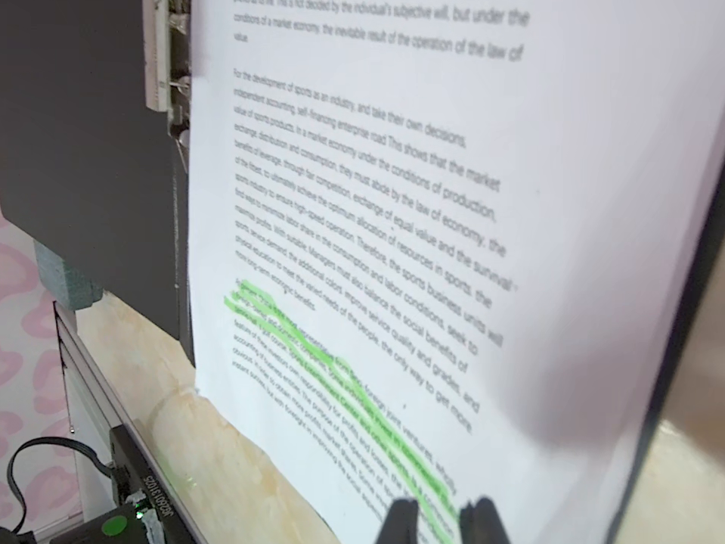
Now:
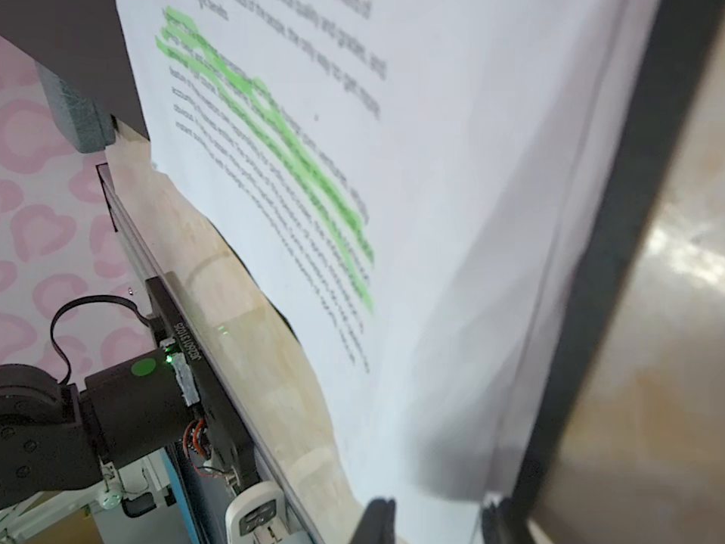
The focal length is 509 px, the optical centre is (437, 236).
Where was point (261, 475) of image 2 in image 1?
out of view
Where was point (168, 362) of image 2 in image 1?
[139, 518]
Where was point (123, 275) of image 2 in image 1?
[63, 410]
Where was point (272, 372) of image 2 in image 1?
[273, 541]
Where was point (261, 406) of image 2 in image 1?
out of view
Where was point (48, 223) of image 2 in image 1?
out of view
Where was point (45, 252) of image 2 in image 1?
out of view
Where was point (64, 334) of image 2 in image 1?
out of view
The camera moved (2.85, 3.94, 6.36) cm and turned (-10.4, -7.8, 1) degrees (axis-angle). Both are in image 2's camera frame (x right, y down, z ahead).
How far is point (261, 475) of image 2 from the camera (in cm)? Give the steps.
In image 1: out of view, so can't triangulate
Estimated depth ≈ 30.6 cm
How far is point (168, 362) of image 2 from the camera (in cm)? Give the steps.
In image 1: (139, 518)
Lens distortion: small, but non-square pixels can throw off triangulation
Estimated depth ≈ 35.0 cm
